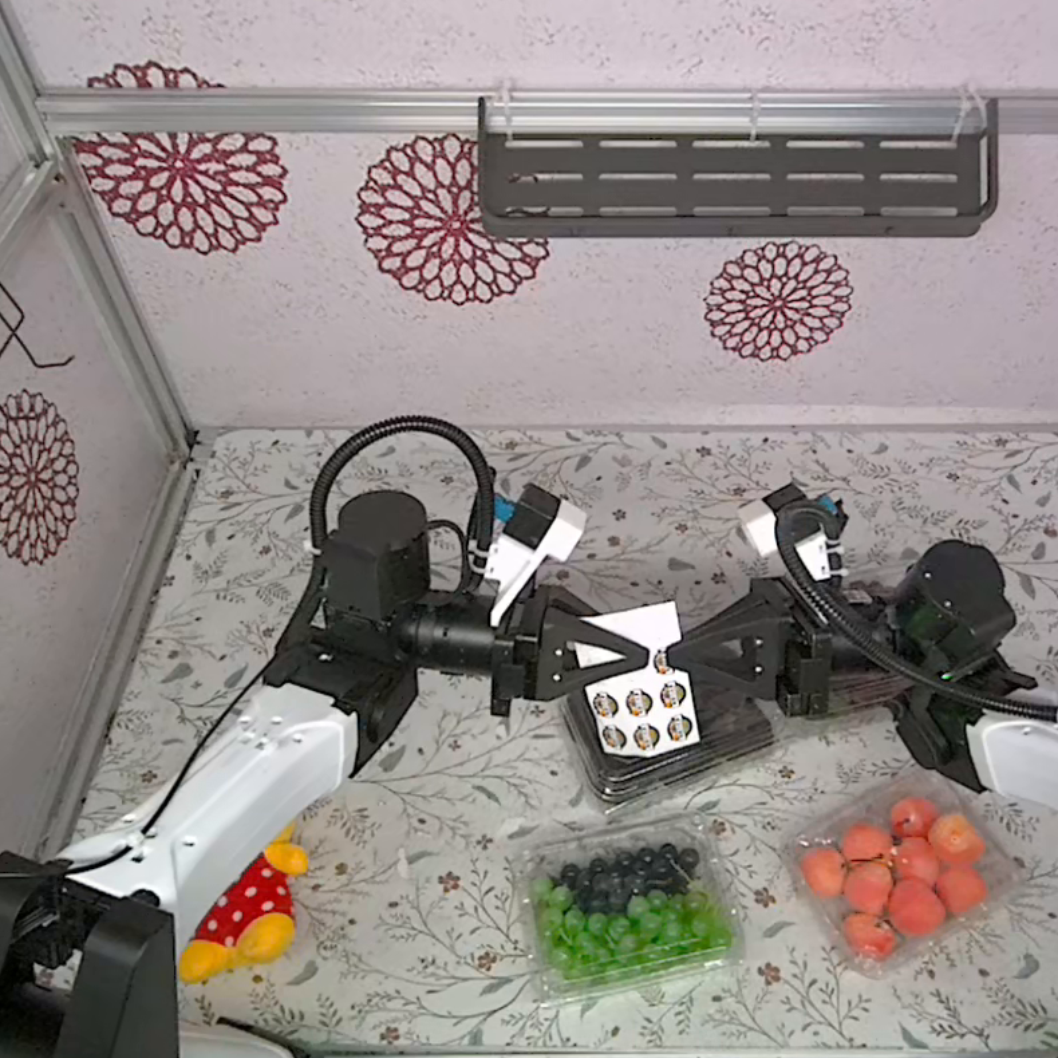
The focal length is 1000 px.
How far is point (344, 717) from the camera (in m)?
0.591
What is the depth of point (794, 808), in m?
0.932
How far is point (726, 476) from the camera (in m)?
1.200
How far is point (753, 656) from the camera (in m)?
0.693
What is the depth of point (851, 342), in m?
1.194
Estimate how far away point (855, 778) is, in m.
0.948
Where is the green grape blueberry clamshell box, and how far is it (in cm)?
(606, 911), 83.0 cm
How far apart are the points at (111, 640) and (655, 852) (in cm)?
65.5
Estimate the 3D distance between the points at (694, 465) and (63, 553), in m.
0.700
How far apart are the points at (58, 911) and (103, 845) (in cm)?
3.2
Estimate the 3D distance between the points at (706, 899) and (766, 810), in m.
0.134
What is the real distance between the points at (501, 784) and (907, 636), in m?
0.434
